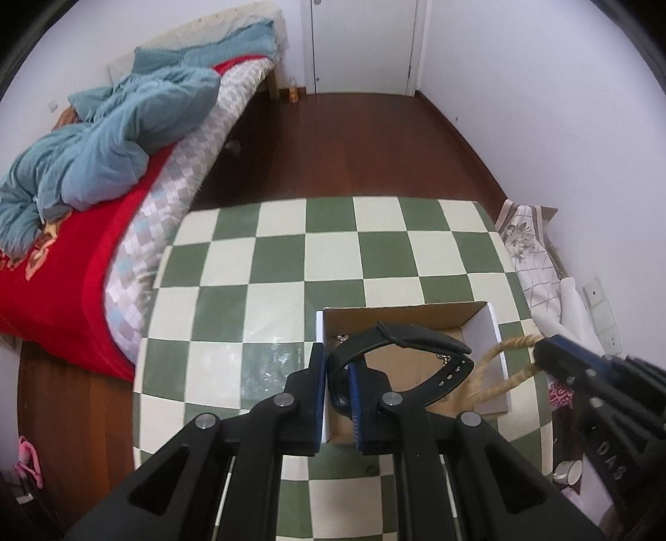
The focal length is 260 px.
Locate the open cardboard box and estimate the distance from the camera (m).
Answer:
(494, 333), 0.217 m

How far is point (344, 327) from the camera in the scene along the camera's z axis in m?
0.27

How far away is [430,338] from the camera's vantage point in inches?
4.70

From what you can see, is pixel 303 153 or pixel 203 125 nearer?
pixel 203 125

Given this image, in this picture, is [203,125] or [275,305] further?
[203,125]

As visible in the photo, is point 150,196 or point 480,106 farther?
point 480,106

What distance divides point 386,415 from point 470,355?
9.61 inches

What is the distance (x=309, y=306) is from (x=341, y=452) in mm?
177

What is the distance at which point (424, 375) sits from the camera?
0.27 metres

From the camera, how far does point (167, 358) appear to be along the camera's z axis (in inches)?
10.64

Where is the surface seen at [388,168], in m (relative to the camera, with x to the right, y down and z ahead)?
(0.266, -0.564, 1.153)

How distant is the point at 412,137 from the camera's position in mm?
1336

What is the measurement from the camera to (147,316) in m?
0.30

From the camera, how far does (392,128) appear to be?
1.38 m

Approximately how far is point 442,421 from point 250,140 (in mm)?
1640

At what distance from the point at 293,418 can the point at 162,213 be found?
498 mm

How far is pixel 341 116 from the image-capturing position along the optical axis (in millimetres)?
1464

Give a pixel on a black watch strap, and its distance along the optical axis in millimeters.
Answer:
(416, 337), 118 millimeters

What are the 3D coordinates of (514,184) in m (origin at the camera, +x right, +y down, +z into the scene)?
(0.819, -0.448, 0.892)
